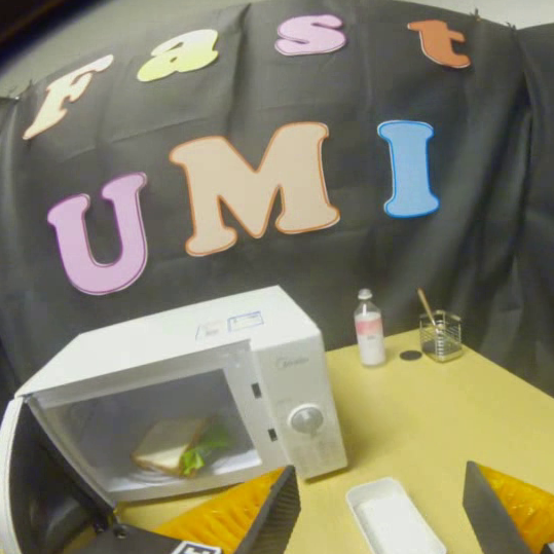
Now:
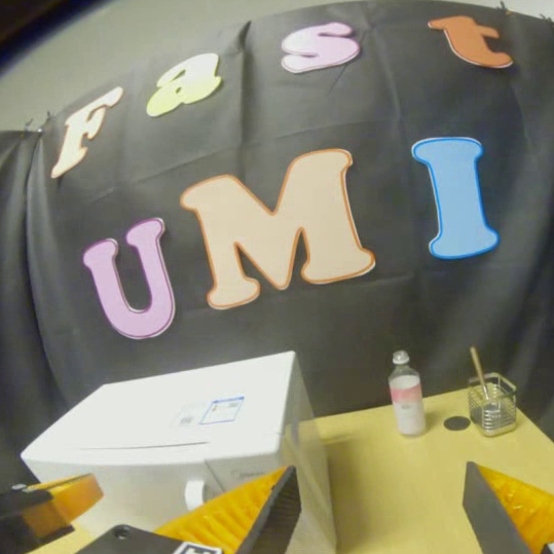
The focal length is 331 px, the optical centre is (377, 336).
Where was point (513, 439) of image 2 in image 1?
[462, 364]
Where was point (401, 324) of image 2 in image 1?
[357, 271]
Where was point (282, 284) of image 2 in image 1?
[257, 233]
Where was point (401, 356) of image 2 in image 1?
[365, 292]
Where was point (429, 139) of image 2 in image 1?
[392, 121]
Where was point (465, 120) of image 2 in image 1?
[423, 108]
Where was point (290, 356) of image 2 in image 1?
[277, 288]
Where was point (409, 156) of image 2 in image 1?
[375, 134]
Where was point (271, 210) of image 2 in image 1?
[255, 168]
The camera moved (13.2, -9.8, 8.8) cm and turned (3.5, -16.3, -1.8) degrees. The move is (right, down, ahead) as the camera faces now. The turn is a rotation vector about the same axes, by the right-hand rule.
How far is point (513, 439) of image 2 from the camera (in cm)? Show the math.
In image 1: (462, 364)
Lens distortion: too large to triangulate
Estimated depth ≈ 55.4 cm
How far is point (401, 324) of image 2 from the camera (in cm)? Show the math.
In image 1: (357, 271)
Lens distortion: too large to triangulate
Estimated depth ≈ 69.8 cm
